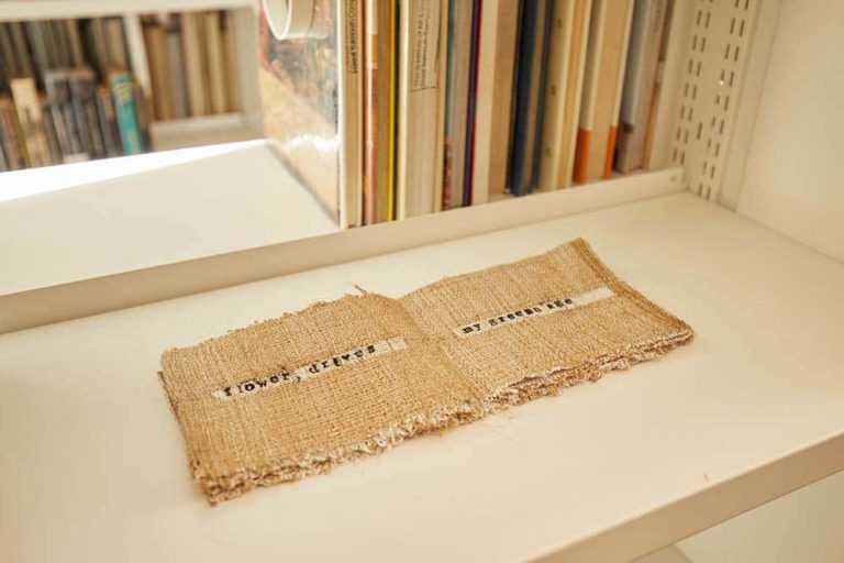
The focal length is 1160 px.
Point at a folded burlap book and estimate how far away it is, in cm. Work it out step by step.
Pixel: (401, 367)
Opposite edges: (181, 424), (656, 306)
Size in the image = √((656 - 181)² + (424 - 306)²) = 489 px
Real size ≈ 28.0 cm
Distance = focal length · real size / size in the image = 1160 · 28.0 / 489 = 66.4 cm
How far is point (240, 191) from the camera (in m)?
0.792
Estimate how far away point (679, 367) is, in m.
0.677
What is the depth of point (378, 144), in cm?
73.7
